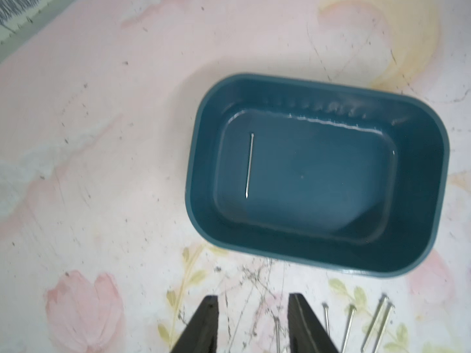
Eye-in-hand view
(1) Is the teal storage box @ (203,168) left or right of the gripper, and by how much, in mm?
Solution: Left 56 mm
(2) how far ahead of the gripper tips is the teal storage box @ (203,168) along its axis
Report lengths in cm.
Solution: 16.1 cm
